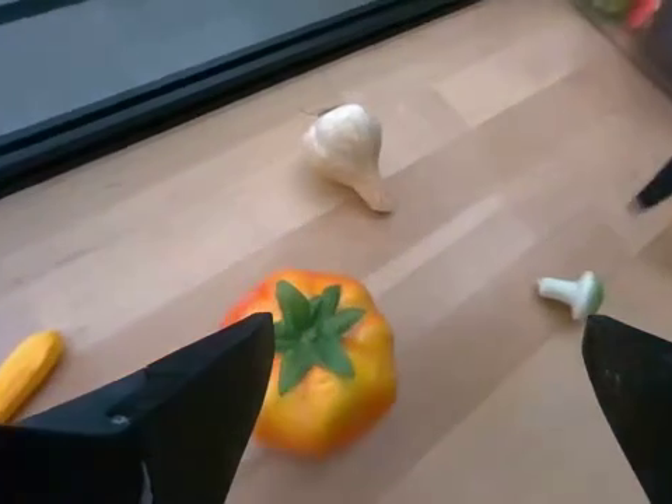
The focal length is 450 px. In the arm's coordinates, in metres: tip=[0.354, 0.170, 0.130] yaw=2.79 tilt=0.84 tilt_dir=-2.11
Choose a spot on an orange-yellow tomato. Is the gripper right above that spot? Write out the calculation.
Orange-yellow tomato: at (336, 399)
Spot straight below the gripper: (374, 395)
Error right in the picture ≈ -0.016 m
Error up in the picture ≈ -0.003 m
Picture right, in the arm's axes = (cos(yaw), sin(yaw)) = (cos(2.79), sin(2.79)) = (-0.939, 0.344)
Picture up, in the arm's axes = (-sin(yaw), cos(yaw)) = (-0.344, -0.939)
Move = error right × picture right + error up × picture up = -0.016 × (-0.939, 0.344) + (-0.003) × (-0.344, -0.939) = (0.016, -0.003) m
New position = tip + move = (0.354, 0.170) + (0.016, -0.003) = (0.370, 0.167) m
Length of the move = √(0.016² + (-0.003)²) = 0.016 m
Lined up (within 0.02 m)? 0.016 < 0.02, so yes
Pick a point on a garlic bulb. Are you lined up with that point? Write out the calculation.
Garlic bulb: at (343, 139)
Spot straight below the gripper: (374, 395)
Error right in the picture ≈ -0.018 m
Error up in the picture ≈ 0.136 m
Picture right, in the arm's axes = (cos(yaw), sin(yaw)) = (cos(2.79), sin(2.79)) = (-0.939, 0.344)
Picture up, in the arm's axes = (-sin(yaw), cos(yaw)) = (-0.344, -0.939)
Move = error right × picture right + error up × picture up = -0.018 × (-0.939, 0.344) + 0.136 × (-0.344, -0.939) = (-0.030, -0.134) m
New position = tip + move = (0.354, 0.170) + (-0.030, -0.134) = (0.324, 0.036) m
Length of the move = √((-0.030)² + (-0.134)²) = 0.137 m
Lined up (within 0.02 m)? 0.137 ≥ 0.02, so no
